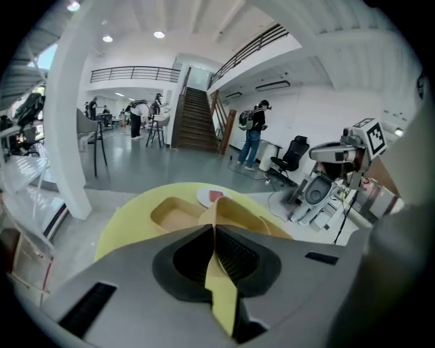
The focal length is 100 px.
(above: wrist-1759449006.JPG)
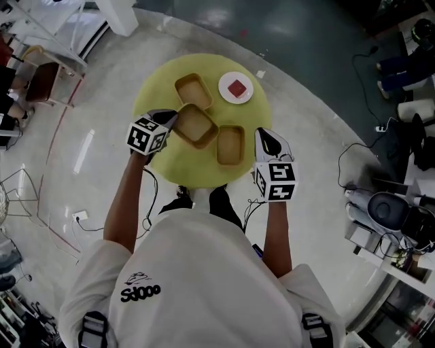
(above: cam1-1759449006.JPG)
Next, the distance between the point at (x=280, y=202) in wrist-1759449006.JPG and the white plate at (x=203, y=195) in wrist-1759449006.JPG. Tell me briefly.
About 199 cm.

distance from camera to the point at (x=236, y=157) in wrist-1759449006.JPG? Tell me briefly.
Estimated at 313 cm.

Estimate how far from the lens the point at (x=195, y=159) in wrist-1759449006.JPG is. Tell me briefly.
Maybe 203 cm.

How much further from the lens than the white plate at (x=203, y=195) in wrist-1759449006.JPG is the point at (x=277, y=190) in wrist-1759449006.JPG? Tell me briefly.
Looks like 129 cm.

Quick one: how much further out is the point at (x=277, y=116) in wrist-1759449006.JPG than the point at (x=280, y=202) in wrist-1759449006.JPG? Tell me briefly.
It's 78 cm deeper.

